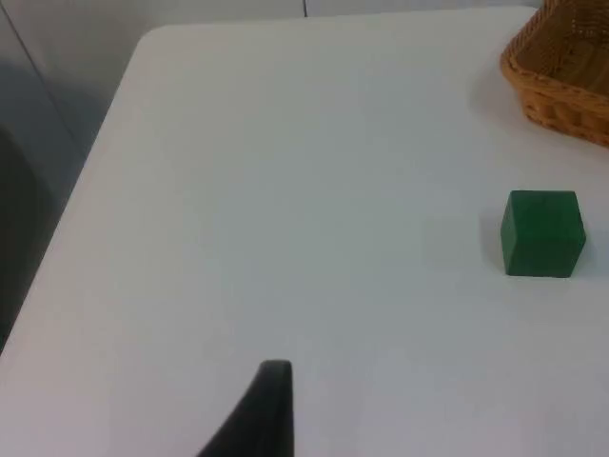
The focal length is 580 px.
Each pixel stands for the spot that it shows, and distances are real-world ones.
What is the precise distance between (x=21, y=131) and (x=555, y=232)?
820 millimetres

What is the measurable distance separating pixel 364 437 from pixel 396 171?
259mm

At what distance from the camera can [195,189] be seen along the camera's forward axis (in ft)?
1.86

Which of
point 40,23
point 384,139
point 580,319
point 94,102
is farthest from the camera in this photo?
point 94,102

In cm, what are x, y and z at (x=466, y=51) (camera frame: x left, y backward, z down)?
(-18.0, -66.7, -21.3)

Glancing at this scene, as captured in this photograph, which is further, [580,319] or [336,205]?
[336,205]

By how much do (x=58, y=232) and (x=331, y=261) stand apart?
25.9cm

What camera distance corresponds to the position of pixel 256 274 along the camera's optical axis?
0.50 metres

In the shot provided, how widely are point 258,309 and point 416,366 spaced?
0.13 metres

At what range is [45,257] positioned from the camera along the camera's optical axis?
531 mm

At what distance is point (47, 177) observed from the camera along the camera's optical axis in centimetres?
100.3

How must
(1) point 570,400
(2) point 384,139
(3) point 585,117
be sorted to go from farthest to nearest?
1. (2) point 384,139
2. (3) point 585,117
3. (1) point 570,400

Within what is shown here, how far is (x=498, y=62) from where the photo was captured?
25.62 inches

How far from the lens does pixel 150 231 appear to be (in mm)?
538

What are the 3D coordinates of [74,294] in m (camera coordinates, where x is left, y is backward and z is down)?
(0.199, -0.500, 0.047)

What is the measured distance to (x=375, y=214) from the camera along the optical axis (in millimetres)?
526

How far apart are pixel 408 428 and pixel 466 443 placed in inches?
1.51

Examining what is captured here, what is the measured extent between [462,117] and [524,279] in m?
0.20

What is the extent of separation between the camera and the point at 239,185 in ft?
1.86

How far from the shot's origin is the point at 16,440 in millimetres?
420

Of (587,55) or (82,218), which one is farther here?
(587,55)

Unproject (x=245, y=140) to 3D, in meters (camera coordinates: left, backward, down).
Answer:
(0.066, -0.608, -0.103)

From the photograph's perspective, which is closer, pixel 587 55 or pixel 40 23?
pixel 587 55
